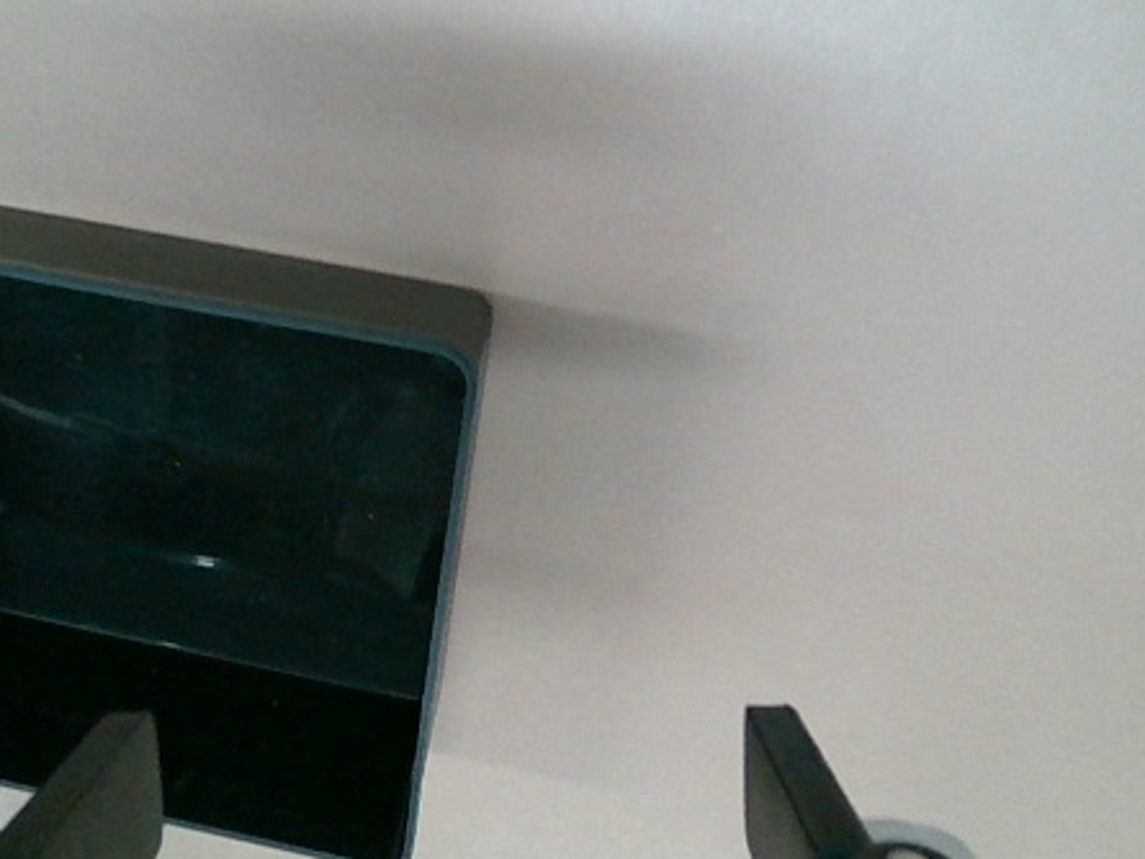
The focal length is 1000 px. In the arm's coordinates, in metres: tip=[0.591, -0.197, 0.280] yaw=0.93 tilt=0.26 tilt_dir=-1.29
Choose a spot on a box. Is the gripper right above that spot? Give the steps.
Box: at (34, 474)
Where the gripper would land: (589, 293)
Error right in the image ≈ -0.279 m
Error up in the image ≈ -0.101 m
Image right, in the arm's axes = (cos(yaw), sin(yaw)) = (cos(0.93), sin(0.93)) = (0.598, 0.802)
Image up, in the arm's axes = (-sin(yaw), cos(yaw)) = (-0.802, 0.598)
Move = error right × image right + error up × image up = -0.279 × (0.598, 0.802) + (-0.101) × (-0.802, 0.598) = (-0.086, -0.284) m
Target = tip + move = (0.591, -0.197) + (-0.086, -0.284) = (0.505, -0.481) m
Length of the move = √((-0.086)² + (-0.284)²) = 0.297 m
Lined up (within 0.02 m)? 0.297 ≥ 0.02, so no
